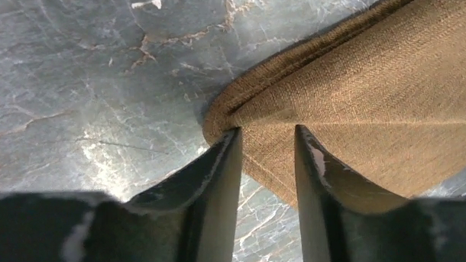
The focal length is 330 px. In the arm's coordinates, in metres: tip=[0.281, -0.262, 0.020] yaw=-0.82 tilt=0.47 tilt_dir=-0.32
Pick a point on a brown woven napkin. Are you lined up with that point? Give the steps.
Brown woven napkin: pixel (414, 86)
Going straight down, the gripper lands at: (263, 128)
Offset right in the picture ≈ 0.086 m
Offset up in the picture ≈ -0.001 m
Picture right, in the arm's axes = (cos(yaw), sin(yaw)) = (cos(-0.82), sin(-0.82)) = (0.682, -0.731)
Picture up, in the arm's axes = (-sin(yaw), cos(yaw)) = (0.731, 0.682)
Move = offset right * picture right + offset up * picture up = 0.086 * (0.682, -0.731) + (-0.001) * (0.731, 0.682) = (0.058, -0.064) m
New position = tip + move = (0.281, -0.262) + (0.058, -0.064) = (0.339, -0.326) m
Length of the move = sqrt(0.058^2 + (-0.064)^2) = 0.086 m
Lined up (within 0.02 m)? 0.086 >= 0.02, so no
